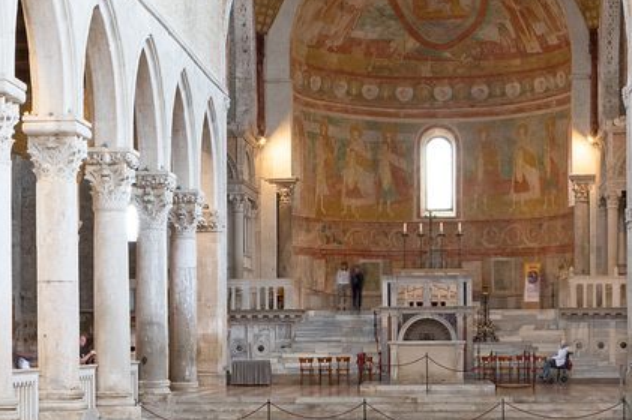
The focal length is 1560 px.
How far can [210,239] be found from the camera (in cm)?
3235

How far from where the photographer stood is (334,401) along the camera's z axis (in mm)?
26584

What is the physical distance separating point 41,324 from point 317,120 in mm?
25130

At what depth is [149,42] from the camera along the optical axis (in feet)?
83.8

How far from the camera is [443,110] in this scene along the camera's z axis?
152ft

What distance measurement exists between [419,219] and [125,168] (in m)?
23.0

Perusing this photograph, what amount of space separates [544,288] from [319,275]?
20.9ft

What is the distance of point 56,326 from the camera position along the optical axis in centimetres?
2024

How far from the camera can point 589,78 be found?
42.3 meters

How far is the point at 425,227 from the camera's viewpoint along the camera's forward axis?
147 feet

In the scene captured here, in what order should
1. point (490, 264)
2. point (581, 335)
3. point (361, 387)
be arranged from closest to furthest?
point (361, 387) < point (581, 335) < point (490, 264)

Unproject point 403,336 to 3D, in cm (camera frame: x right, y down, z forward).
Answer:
(176, 255, 3146)

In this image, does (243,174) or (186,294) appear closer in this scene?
(186,294)

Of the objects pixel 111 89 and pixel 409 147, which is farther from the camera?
pixel 409 147

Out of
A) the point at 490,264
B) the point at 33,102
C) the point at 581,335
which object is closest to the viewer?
the point at 33,102

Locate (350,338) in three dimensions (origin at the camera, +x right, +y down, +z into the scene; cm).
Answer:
(83, 306, 3738)

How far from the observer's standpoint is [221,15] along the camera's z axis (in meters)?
33.0

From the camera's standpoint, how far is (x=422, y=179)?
4611 centimetres

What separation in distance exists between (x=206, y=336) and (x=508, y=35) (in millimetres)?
17014

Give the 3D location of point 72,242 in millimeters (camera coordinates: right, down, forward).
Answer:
(-3137, 415, 20415)

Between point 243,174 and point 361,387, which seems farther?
point 243,174

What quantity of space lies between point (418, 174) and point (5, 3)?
1167 inches

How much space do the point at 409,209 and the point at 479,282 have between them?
309cm
